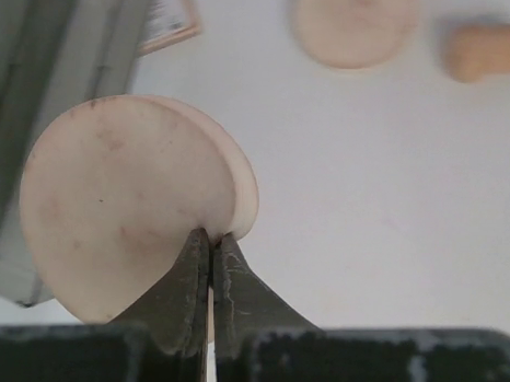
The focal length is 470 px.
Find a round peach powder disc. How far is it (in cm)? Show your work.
Position in the image: (356, 8)
Endpoints: (293, 10), (417, 10)
Size in the image = 417 − 293 = 124 px
Actual size ≈ 8.9 cm
Distance from the camera = focal length × actual size ÷ size in the image = 470 × 8.9 ÷ 124 = 33.7 cm
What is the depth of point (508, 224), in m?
0.323
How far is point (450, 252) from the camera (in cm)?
33.0
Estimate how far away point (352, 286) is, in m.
0.344
